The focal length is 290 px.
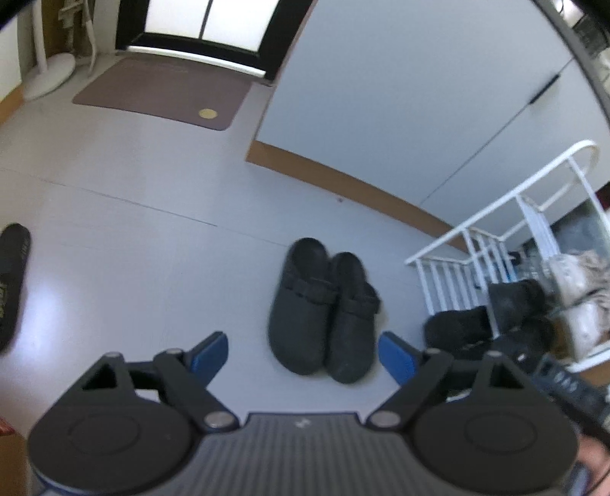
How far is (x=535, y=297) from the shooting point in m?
0.446

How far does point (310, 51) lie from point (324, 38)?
0.036 m

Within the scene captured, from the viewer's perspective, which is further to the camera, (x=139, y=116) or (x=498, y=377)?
(x=139, y=116)

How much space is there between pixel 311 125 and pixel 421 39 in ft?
0.935

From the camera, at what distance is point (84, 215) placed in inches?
16.84

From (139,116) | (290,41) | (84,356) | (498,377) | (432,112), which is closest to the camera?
(498,377)

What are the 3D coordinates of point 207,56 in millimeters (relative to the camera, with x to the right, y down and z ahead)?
(-331, -727, 721)

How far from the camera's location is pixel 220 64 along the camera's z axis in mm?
748

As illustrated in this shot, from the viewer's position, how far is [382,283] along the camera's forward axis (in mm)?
645

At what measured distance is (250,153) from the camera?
610 mm

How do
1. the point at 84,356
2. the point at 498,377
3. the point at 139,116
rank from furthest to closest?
the point at 139,116 → the point at 84,356 → the point at 498,377

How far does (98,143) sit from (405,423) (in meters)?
0.754

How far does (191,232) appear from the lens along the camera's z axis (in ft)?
1.672

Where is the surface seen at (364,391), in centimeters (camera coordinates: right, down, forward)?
(11.8, 23.8, 51.4)

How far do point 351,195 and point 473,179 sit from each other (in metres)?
0.321

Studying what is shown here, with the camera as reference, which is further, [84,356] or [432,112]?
[432,112]

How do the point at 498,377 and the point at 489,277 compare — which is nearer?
the point at 498,377

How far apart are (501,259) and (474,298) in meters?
0.148

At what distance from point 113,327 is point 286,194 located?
46.1cm

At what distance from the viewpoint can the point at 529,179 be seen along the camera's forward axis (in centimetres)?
41.8

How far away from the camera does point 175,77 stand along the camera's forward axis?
670mm

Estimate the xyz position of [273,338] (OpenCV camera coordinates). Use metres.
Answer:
(-0.051, 0.113, 0.461)

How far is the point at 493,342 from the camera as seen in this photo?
506 millimetres
